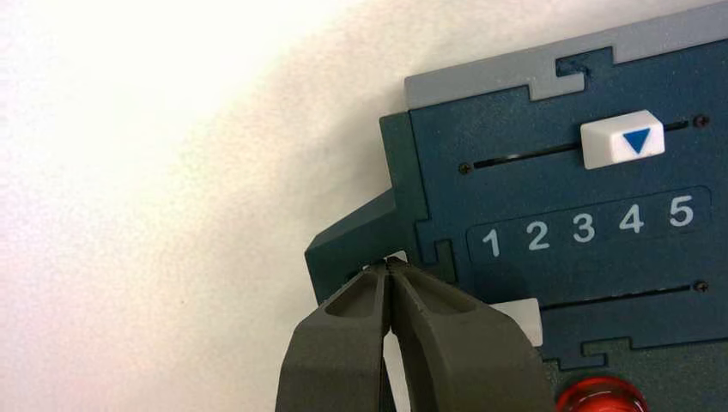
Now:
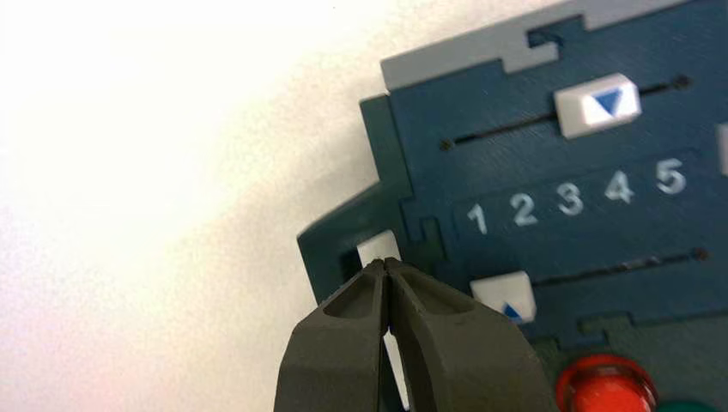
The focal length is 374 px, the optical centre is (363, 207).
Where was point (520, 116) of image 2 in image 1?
moved
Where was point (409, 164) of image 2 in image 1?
moved
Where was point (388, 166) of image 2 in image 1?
moved
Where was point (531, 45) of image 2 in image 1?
moved
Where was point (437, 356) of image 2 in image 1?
on the gripper
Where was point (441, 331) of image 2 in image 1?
on the gripper
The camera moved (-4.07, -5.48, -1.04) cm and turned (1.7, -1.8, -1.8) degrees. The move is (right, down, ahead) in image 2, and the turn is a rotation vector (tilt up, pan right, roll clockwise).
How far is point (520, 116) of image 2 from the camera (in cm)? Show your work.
Match in image 1: it moved, so can't triangulate
Estimated depth ≈ 12.4 cm
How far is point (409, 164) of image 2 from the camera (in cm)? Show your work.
Match in image 1: it moved, so can't triangulate
Estimated depth ≈ 13.4 cm
